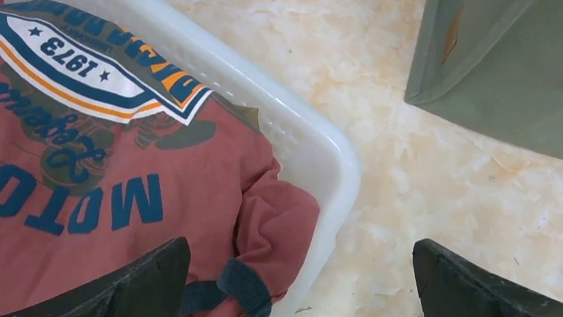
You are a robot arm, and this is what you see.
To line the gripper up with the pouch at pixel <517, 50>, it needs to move 16 cm to the right.
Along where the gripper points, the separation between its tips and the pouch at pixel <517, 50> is 19 cm.
